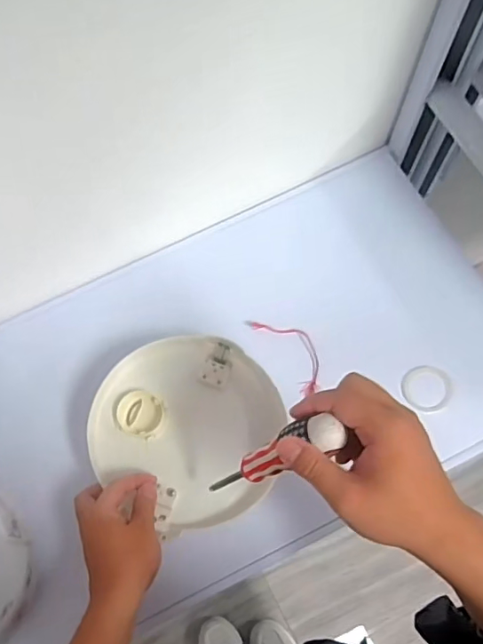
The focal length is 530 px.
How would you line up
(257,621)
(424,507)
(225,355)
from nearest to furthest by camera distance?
(424,507)
(225,355)
(257,621)

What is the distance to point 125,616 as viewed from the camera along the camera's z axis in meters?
0.407

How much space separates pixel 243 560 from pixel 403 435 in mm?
283

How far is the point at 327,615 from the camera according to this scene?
1301 mm

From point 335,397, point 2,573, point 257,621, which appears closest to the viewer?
point 335,397

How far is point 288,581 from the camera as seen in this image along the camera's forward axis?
1338 millimetres

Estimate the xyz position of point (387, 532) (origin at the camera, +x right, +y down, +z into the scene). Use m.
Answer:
(0.096, 0.142, 0.333)

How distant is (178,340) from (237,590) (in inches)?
39.78

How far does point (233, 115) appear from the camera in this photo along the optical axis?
0.696 metres

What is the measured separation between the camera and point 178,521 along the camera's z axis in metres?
0.522

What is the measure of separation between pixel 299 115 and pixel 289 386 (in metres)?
0.319

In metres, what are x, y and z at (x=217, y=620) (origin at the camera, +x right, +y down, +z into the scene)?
(-0.060, 0.793, 1.262)

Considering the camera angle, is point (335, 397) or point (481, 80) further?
point (481, 80)

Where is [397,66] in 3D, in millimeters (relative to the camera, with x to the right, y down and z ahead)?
(172, -267, 684)

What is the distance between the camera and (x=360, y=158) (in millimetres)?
791

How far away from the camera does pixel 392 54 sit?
669 mm

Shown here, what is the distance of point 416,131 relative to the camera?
2.439 ft

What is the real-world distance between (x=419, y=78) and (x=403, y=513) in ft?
1.757

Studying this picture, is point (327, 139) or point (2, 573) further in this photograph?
point (327, 139)

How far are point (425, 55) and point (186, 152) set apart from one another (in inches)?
11.05

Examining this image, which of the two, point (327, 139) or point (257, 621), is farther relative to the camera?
point (257, 621)

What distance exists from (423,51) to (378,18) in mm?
66

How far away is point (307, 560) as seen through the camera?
4.391ft
